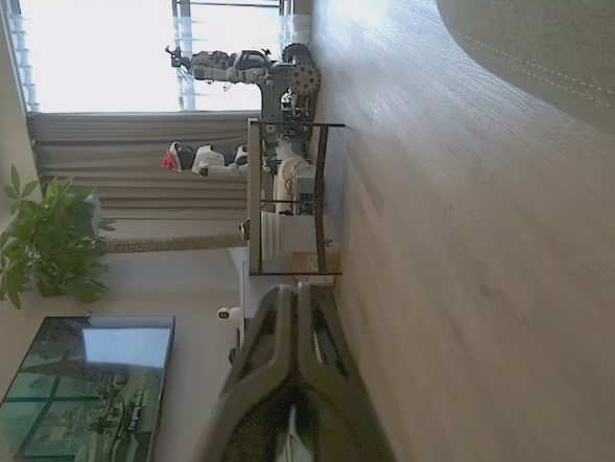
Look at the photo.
(1) Does the camera see pixel (69, 72) at a greater distance than pixel (341, 60)?
Solution: yep
(2) ok so pixel (147, 291) and pixel (133, 58), which one is further away from the camera in this shot
Solution: pixel (133, 58)
(3) how far pixel (147, 291) from pixel (111, 20)
No need to be exact. Say it as you would aloud.
Solution: two hundred ten centimetres
(4) Give the depth of pixel (41, 41) relative to the camera. No need to be exact. Say it as you would aloud.
Solution: three hundred eighty-four centimetres
(5) I'm wondering how far pixel (133, 58) is from pixel (341, 60). No need to be exact. Say it as you would aloud.
Solution: two hundred nine centimetres
(6) Tell me the distance between the camera and pixel (111, 20). No need to be exact. Say it as you would aloud.
Solution: three hundred eighty centimetres
(7) Not the pixel distance, the real one: how far is pixel (41, 41) from pixel (391, 415)? No need to be exact. Say it as you would aloud.
Solution: three hundred seventy-one centimetres
